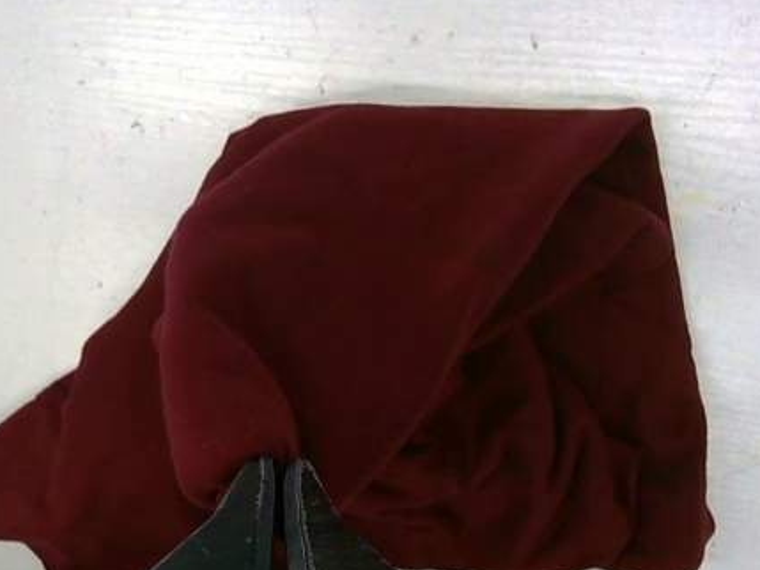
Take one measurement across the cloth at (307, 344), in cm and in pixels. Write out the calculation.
True size ≈ 24.0 cm
Opposite edges: (84, 347), (688, 339)
Apparent size = √((688 − 84)² + (347 − 339)²) = 604 px
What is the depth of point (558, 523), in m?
0.258
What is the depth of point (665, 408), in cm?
25.0
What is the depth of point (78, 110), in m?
0.314
